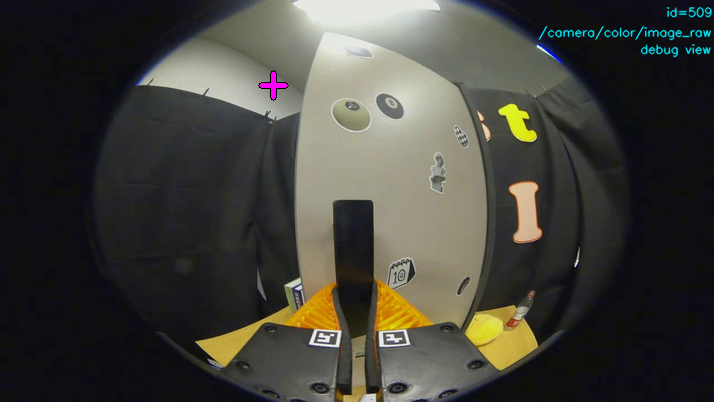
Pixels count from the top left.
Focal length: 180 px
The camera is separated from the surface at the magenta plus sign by 1.47 m.
